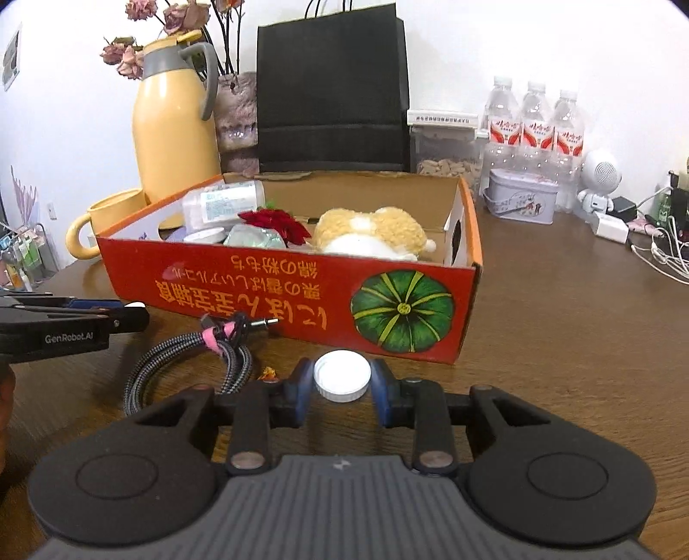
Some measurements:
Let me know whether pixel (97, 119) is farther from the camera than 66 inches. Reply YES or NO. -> NO
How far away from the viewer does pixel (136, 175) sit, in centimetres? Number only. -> 77.6
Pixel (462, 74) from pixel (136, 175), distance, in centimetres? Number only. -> 89.3
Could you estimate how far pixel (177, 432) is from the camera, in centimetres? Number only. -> 6.1
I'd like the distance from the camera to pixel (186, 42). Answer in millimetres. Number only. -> 342
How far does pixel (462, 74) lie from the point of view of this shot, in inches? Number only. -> 17.7
